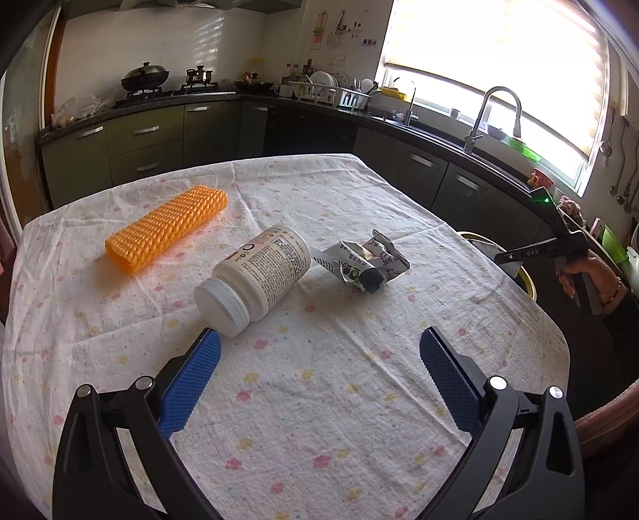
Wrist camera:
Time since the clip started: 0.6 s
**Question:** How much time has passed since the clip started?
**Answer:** 0.6 seconds have passed since the clip started.

**Question:** Does the camera see the spot at (368,93) from a shorter distance than the spot at (334,441)? Return a boolean.
**Answer:** False

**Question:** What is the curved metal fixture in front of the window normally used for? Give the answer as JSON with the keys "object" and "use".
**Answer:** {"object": "faucet", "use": "running water into the sink"}

**Question:** Give me the range from the camera to the table at (320,420). Give it in m. Round it.
**Answer:** It's 0.12 meters away.

**Question:** Please determine whether the white pill bottle at (256,280) is closer to the camera than the crumpled printed wrapper at (364,264). Return a boolean.
**Answer:** True

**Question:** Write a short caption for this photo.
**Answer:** Gripper facing items on a kitchen table

**Question:** Give the range difference of the sink tap at (478,119) relative to the spot at (272,274). Give it in m. Round it.
**Answer:** Close to 0.68 meters.

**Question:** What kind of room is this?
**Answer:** A kitchen

